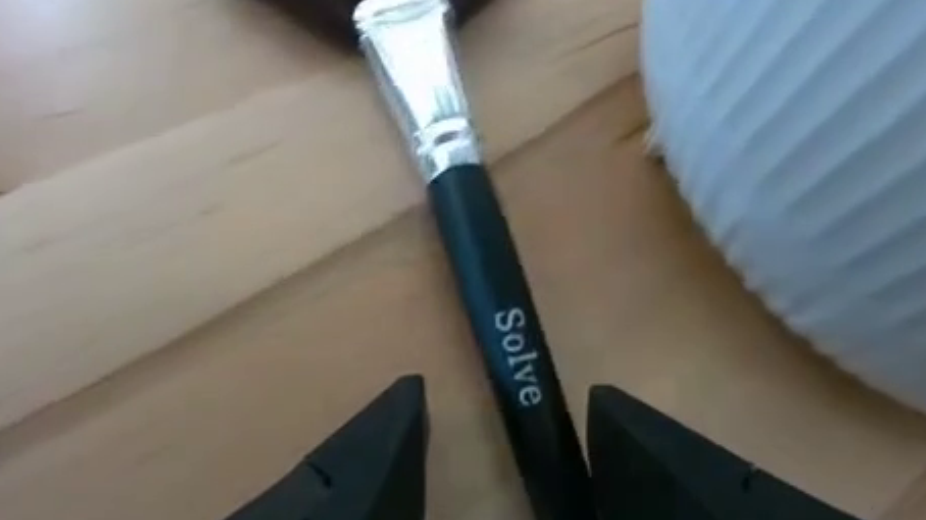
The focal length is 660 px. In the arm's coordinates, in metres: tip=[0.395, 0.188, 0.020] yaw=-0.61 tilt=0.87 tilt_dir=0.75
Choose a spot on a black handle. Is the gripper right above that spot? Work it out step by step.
Black handle: pixel (478, 270)
Going straight down, the gripper lands at: (513, 410)
Offset right in the picture ≈ -0.008 m
Offset up in the picture ≈ 0.022 m
Picture right, in the arm's axes = (cos(yaw), sin(yaw)) = (cos(-0.61), sin(-0.61)) = (0.820, -0.573)
Picture up, in the arm's axes = (-sin(yaw), cos(yaw)) = (0.573, 0.820)
Move = offset right × picture right + offset up × picture up = -0.008 × (0.820, -0.573) + 0.022 × (0.573, 0.820) = (0.006, 0.023) m
Target = tip + move = (0.395, 0.188) + (0.006, 0.023) = (0.401, 0.211) m
Length of the move = √(0.006² + 0.023²) = 0.024 m
Lined up (within 0.02 m)? 0.024 ≥ 0.02, so no
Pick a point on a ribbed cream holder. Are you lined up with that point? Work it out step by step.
Ribbed cream holder: pixel (896, 168)
Going straight down, the gripper lands at: (513, 410)
Offset right in the picture ≈ 0.035 m
Offset up in the picture ≈ 0.018 m
Picture right, in the arm's axes = (cos(yaw), sin(yaw)) = (cos(-0.61), sin(-0.61)) = (0.820, -0.573)
Picture up, in the arm's axes = (-sin(yaw), cos(yaw)) = (0.573, 0.820)
Move = offset right × picture right + offset up × picture up = 0.035 × (0.820, -0.573) + 0.018 × (0.573, 0.820) = (0.039, -0.005) m
Target = tip + move = (0.395, 0.188) + (0.039, -0.005) = (0.434, 0.183) m
Length of the move = √(0.039² + (-0.005)²) = 0.039 m
Lined up (within 0.02 m)? 0.039 ≥ 0.02, so no
